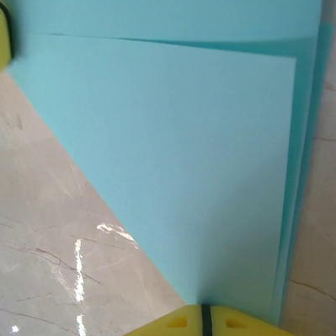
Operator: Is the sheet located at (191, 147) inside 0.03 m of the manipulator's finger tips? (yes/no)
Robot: no
